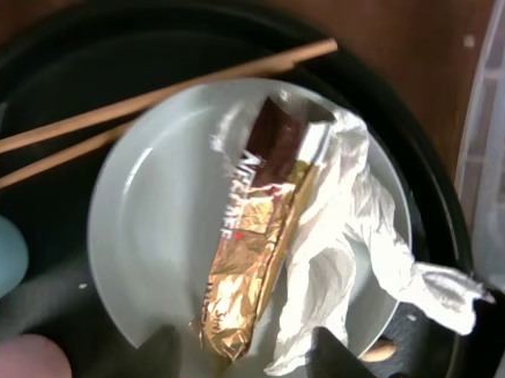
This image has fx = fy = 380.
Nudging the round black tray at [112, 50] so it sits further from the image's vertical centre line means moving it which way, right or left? Left.
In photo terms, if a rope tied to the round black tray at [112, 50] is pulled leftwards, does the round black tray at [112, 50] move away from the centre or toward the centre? Away from the centre.
